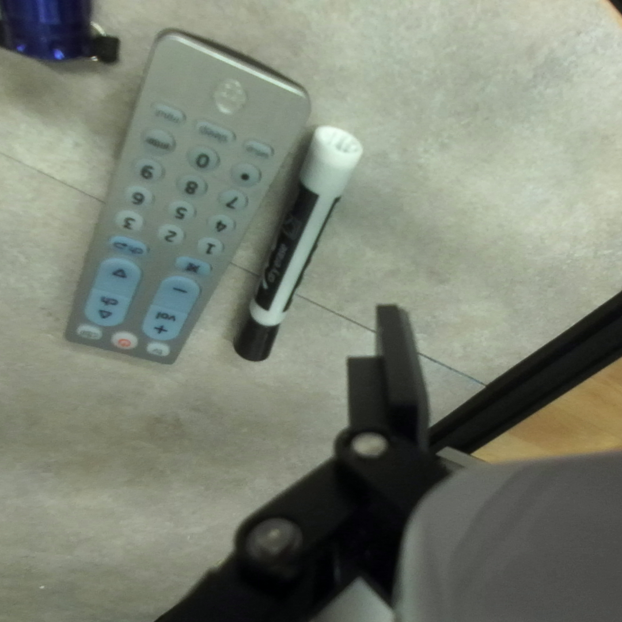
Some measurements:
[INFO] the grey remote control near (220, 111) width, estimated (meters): 0.05
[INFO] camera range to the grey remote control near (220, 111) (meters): 0.19
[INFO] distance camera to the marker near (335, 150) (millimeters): 216
